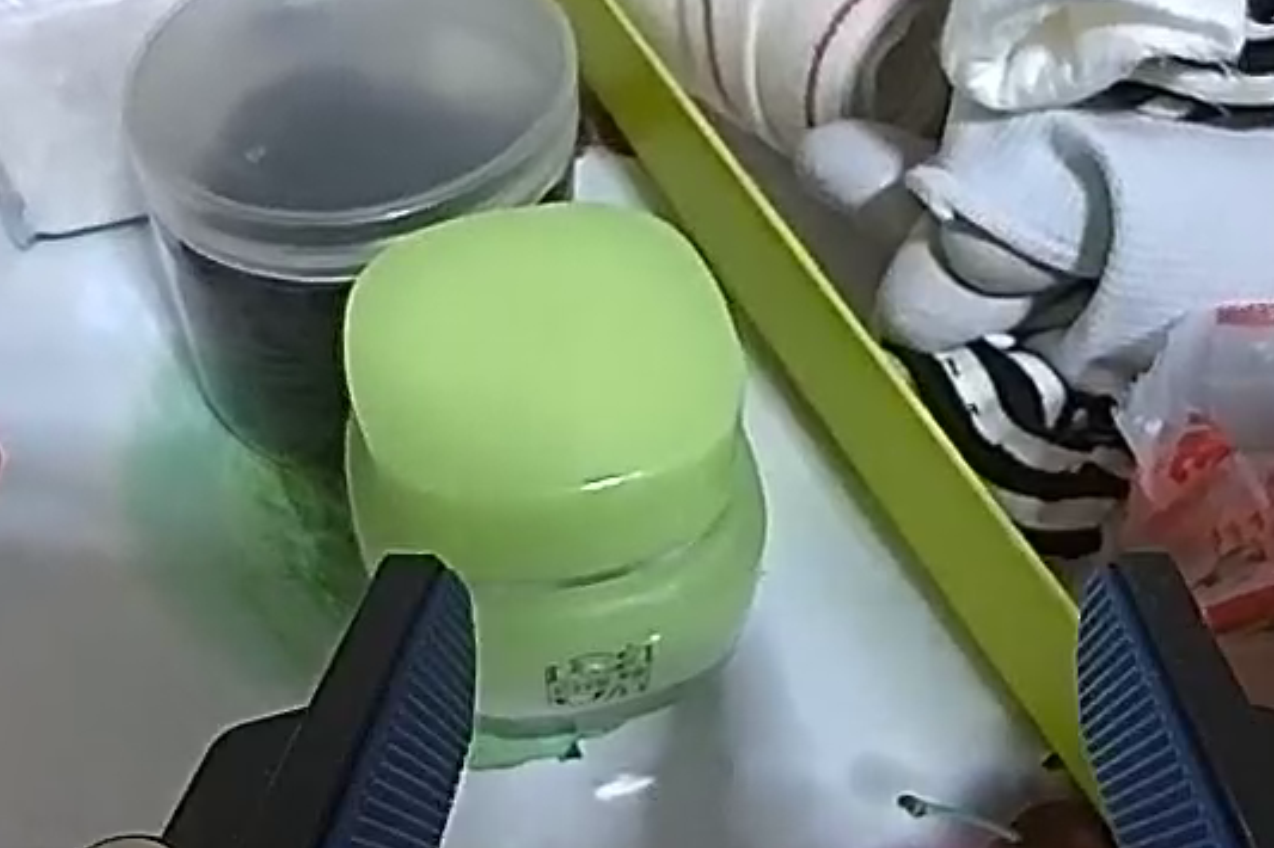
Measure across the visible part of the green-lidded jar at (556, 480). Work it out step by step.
Real size ≈ 4.9 cm
Edges: (350, 507), (753, 455)
Apparent size = √((753 - 350)² + (507 - 455)²) = 406 px
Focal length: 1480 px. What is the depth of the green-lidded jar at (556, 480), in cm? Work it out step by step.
Depth = focal length · real size / apparent size = 1480 · 4.9 / 406 = 17.9 cm
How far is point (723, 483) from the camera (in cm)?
17.5
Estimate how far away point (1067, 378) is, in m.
0.210
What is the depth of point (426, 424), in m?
0.165
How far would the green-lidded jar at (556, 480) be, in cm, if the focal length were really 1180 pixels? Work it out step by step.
Depth = focal length · real size / apparent size = 1180 · 4.9 / 406 = 14.2 cm
